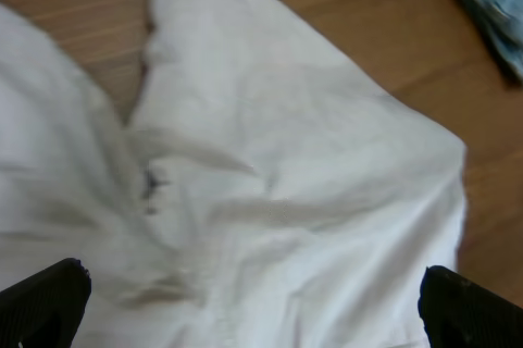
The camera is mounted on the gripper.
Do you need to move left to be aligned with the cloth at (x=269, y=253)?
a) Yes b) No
b)
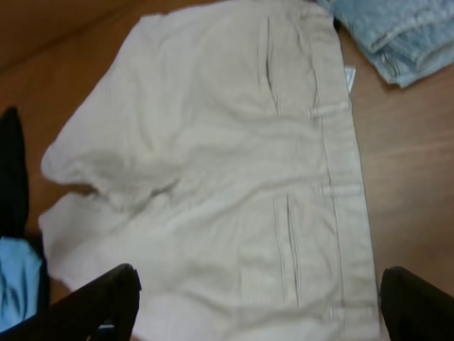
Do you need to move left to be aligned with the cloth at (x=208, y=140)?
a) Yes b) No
a)
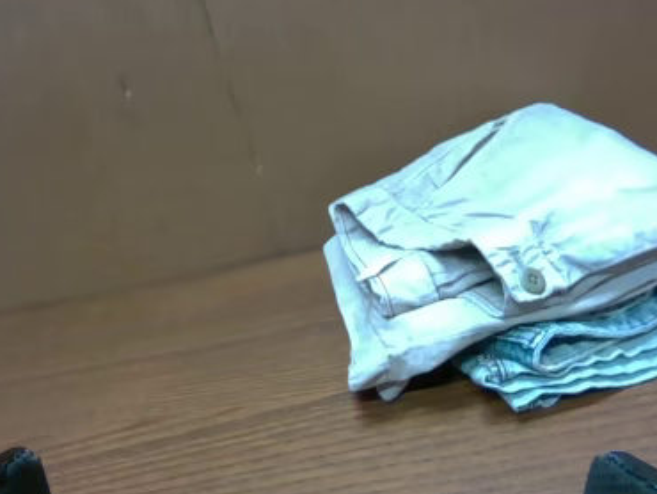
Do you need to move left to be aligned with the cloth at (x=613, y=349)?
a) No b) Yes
a)
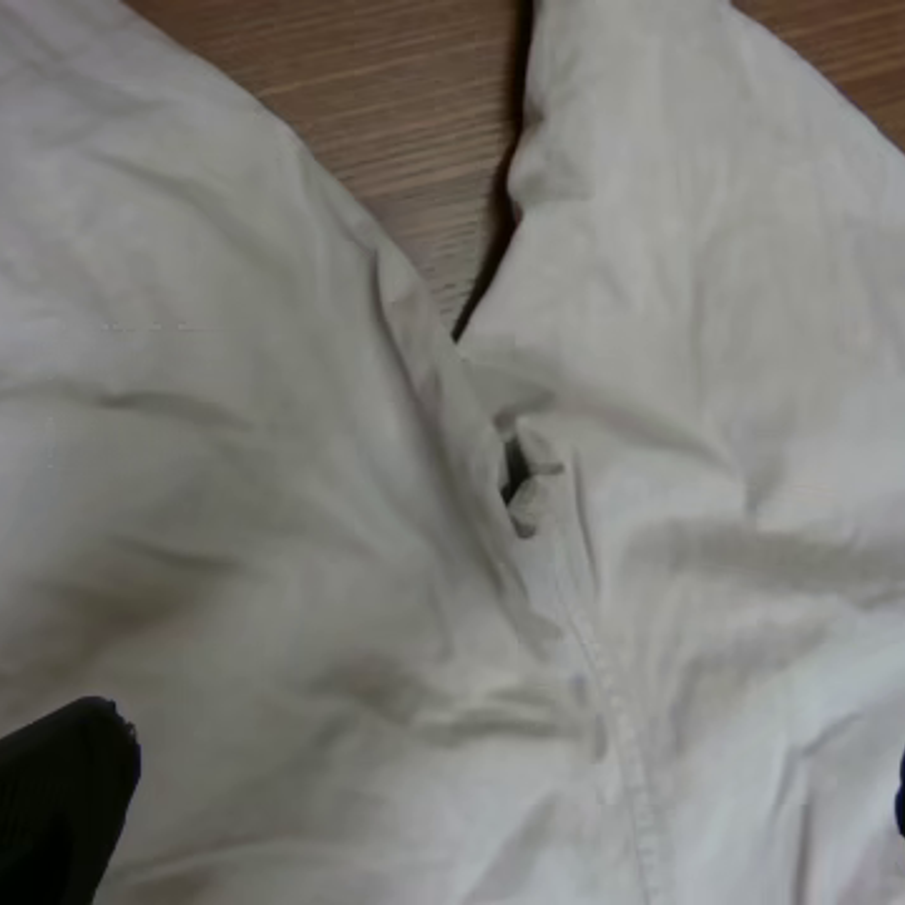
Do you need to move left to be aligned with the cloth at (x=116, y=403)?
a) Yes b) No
a)
